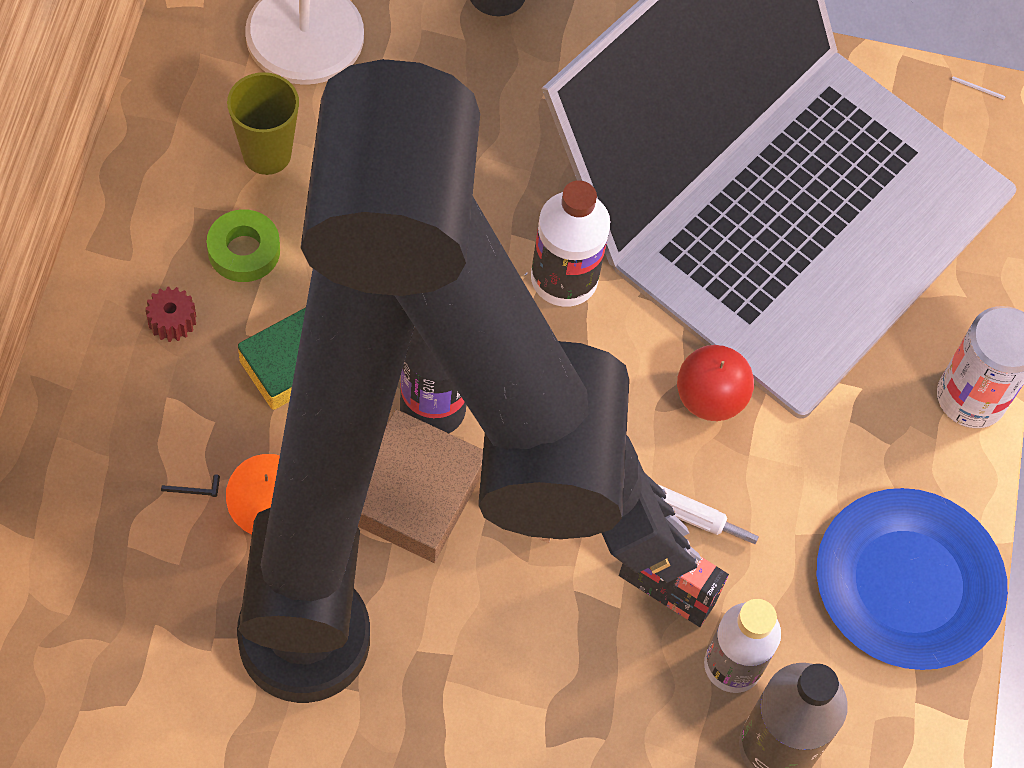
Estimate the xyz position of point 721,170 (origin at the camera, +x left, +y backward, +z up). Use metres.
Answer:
(-0.202, -1.965, 0.206)

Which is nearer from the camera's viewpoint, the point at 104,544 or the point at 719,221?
the point at 104,544

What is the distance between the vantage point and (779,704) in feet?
5.259

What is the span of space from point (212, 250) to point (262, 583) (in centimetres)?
42.5

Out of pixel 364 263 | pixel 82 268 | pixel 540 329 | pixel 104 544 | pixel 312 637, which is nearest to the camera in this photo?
pixel 364 263

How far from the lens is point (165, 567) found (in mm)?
1761

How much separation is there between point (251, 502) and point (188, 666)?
0.486 ft

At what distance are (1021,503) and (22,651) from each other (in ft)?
5.133

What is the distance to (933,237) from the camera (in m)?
1.947

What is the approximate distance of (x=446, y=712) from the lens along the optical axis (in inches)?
67.75

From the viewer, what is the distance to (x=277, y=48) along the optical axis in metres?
1.985

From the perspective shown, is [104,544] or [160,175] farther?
[160,175]

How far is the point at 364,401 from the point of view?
123.8 centimetres

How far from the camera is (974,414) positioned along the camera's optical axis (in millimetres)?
1845

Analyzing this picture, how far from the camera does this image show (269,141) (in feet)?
6.158

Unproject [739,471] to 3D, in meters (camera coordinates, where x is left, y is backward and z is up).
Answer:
(-0.205, -1.838, -0.079)

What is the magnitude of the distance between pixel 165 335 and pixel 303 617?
16.04 inches
